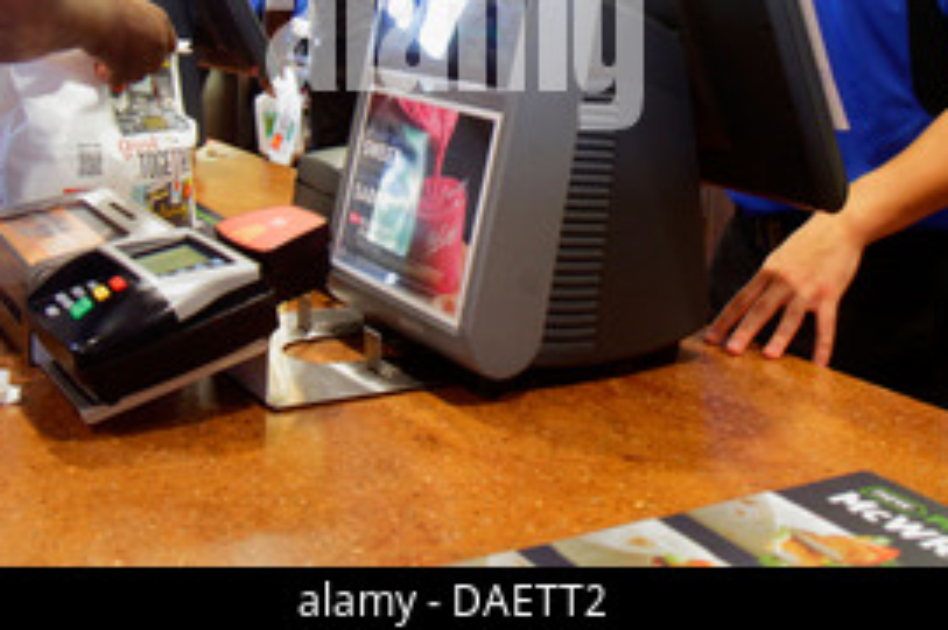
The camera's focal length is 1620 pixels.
- Estimate the credit card terminal at 148,316's real width, not how big it looks in the image.
- Around 12 centimetres, I'd say.
- ok so the employee in background at 869,8 and the monitor stand at 323,376, which one is further away from the camera in this shot
- Probably the employee in background.
- Range to the credit card terminal at 148,316?
- The depth is 125 centimetres.
- Using depth, how far is the monitor stand at 323,376 from the credit card terminal at 148,316?
- Estimated: 19 centimetres.
